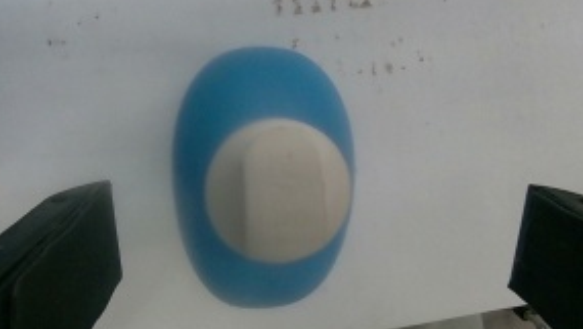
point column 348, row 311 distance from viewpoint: 31.2 centimeters
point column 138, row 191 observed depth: 27.6 centimeters
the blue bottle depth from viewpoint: 9.3 centimeters
